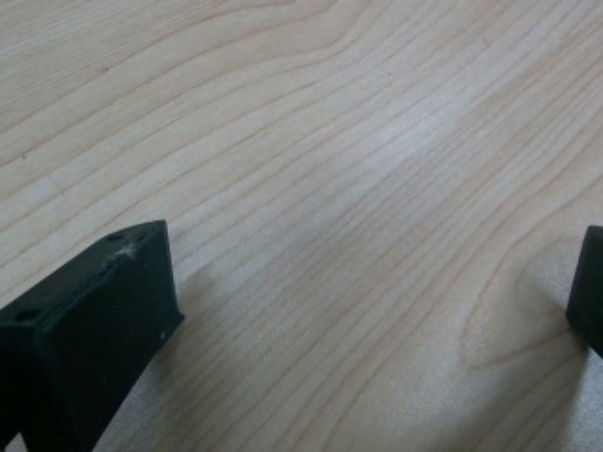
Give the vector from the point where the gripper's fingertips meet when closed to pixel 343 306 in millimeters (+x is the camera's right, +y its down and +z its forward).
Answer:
(-8, 12, -13)

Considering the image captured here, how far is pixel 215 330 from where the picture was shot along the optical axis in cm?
9.9

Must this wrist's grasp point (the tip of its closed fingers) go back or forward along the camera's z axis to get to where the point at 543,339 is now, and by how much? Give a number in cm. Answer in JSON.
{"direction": "back", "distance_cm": 1.9}

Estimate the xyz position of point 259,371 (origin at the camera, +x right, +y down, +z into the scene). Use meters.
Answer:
(-0.010, 0.034, 0.095)

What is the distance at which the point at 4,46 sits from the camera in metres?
0.141

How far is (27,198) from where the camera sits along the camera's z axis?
4.60 inches

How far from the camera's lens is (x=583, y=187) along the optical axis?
109 millimetres

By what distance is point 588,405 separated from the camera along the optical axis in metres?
0.087

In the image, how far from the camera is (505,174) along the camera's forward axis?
112 mm

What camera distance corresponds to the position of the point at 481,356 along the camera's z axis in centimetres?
9.3

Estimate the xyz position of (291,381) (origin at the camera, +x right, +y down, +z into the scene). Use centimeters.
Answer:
(-0.2, 3.5, 9.3)

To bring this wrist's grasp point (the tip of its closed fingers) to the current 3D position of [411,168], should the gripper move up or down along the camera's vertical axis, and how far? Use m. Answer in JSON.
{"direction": "up", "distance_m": 0.024}

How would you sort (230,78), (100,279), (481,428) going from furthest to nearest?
(230,78)
(481,428)
(100,279)

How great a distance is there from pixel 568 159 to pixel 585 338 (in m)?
0.055

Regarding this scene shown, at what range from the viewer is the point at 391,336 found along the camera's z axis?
96 mm

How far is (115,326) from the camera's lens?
69 mm

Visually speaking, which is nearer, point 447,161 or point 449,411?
point 449,411

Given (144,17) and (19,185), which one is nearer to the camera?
(19,185)

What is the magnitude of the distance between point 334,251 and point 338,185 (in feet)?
0.064

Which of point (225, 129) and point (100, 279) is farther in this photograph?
point (225, 129)

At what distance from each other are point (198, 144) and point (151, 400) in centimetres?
6.8

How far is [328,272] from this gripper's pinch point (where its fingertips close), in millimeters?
15

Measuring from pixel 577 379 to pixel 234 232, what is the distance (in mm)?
90

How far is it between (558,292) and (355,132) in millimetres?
70

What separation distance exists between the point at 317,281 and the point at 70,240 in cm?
6.5

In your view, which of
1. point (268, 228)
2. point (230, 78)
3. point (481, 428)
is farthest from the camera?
point (230, 78)

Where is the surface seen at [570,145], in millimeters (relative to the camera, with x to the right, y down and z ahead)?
(79, -24, 114)
